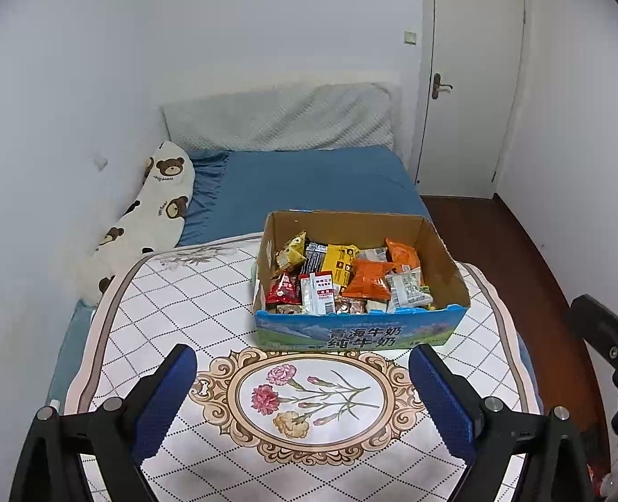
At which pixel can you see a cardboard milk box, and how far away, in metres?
[358,333], 0.391 metres

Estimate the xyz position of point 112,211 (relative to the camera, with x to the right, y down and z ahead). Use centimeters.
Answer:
(-93.0, -20.1, 107.3)

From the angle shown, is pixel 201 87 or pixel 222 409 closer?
pixel 222 409

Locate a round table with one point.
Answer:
(192, 304)

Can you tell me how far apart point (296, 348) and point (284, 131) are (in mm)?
1514

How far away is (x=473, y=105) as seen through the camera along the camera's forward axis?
1.51 meters

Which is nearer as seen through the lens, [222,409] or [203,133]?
[222,409]

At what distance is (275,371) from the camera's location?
40.2cm

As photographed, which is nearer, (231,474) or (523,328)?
(231,474)

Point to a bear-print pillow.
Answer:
(152, 214)

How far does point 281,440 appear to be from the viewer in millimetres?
331

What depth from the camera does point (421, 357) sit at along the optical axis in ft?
0.32

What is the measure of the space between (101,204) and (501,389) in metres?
1.50

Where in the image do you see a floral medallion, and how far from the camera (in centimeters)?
(306, 398), 36.9 centimeters

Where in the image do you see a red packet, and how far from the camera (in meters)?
(283,288), 0.471 meters

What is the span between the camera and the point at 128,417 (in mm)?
56

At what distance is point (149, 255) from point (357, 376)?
529 millimetres

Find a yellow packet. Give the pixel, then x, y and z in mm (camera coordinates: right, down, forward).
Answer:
(340, 262), at (60, 21, 528)

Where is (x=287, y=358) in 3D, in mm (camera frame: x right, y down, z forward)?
(-34, 172, 419)

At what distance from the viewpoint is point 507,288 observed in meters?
1.40

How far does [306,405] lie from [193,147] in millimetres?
1750

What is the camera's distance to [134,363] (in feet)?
1.23

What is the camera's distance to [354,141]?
1.69m
